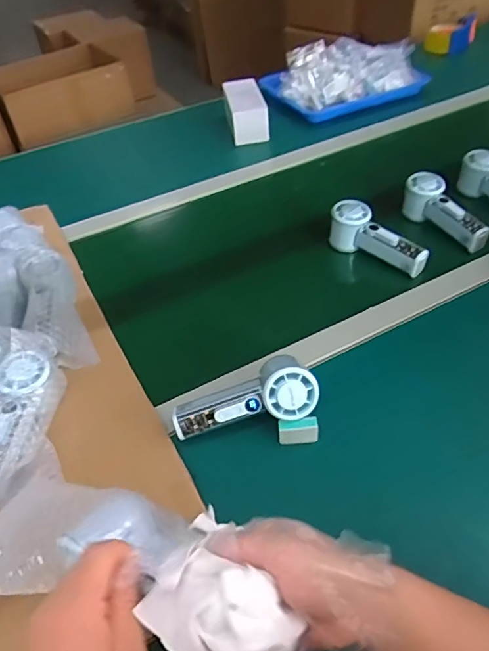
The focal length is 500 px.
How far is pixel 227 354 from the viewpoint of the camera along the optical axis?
0.854 metres

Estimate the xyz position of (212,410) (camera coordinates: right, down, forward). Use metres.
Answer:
(-0.033, 0.089, 0.523)

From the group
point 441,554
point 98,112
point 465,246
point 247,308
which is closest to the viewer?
point 465,246

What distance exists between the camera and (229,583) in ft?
0.981

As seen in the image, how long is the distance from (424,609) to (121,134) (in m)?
1.240

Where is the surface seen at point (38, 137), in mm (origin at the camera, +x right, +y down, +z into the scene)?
(-786, -717, 1916)

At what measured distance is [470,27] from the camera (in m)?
1.250

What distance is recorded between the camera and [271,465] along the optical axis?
3.235 feet

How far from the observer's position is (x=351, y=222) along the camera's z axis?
71.9 centimetres

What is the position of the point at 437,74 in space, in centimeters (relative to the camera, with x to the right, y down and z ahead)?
(50.3, -65.4, 131.0)

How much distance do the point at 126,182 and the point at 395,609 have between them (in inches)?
48.29

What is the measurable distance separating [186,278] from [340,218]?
0.277m

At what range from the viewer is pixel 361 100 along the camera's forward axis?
108.0 cm

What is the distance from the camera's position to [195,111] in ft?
3.900

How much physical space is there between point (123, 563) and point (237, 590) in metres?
0.075

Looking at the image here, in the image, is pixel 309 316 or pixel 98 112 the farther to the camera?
pixel 98 112

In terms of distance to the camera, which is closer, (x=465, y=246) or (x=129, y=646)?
(x=129, y=646)

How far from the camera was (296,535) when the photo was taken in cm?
33.0

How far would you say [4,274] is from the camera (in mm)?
670

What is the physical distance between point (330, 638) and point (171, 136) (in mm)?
1162

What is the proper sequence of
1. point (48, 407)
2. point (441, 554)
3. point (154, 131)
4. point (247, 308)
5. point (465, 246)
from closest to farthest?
1. point (48, 407)
2. point (465, 246)
3. point (247, 308)
4. point (441, 554)
5. point (154, 131)

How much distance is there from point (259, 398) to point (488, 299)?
438mm

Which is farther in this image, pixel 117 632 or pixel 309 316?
pixel 309 316
